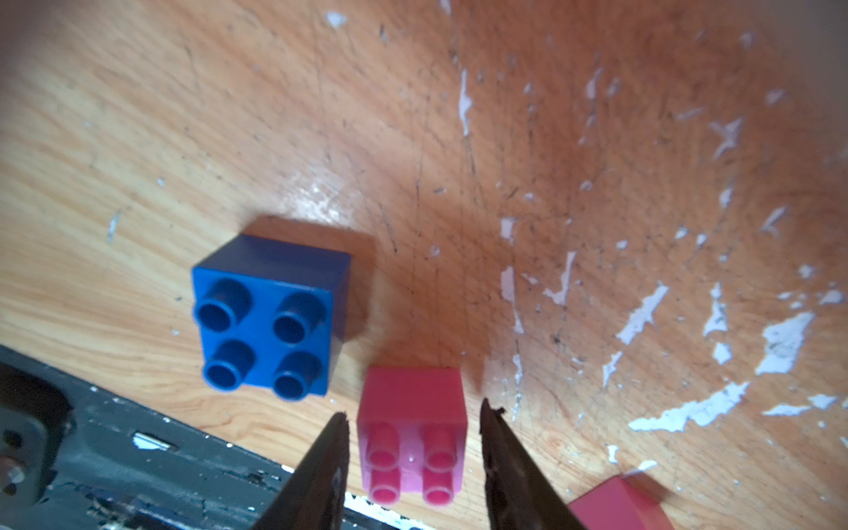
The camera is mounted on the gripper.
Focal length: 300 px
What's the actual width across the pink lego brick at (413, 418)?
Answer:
3.0 cm.
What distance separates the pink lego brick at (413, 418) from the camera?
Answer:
8.2 cm.
